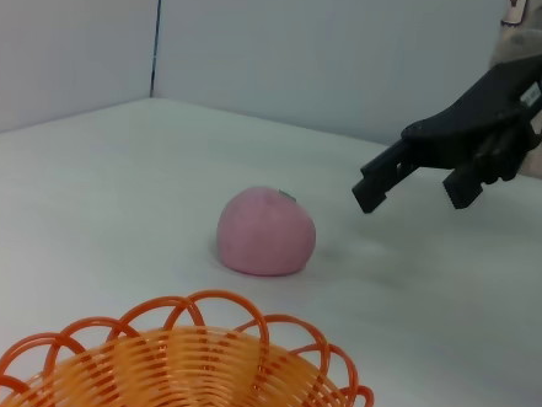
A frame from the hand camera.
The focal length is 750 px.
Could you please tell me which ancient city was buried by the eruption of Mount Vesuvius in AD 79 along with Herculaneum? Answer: Pompeii
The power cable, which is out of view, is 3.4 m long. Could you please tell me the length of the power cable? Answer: 3.4 m
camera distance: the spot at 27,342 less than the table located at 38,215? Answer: yes
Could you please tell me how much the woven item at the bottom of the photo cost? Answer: I'm sorry, but I can't tell its price from the photo.
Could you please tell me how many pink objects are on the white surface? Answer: There is one pink object on the white surface.
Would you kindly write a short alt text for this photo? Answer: A rounded pink object sits on a white surface near an orange woven basket, with a black gripper at the right.
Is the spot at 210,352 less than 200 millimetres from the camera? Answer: no
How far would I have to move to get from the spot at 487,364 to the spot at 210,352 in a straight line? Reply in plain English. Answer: Between the spot at 487,364 and the spot at 210,352, the distance is 155 millimetres.
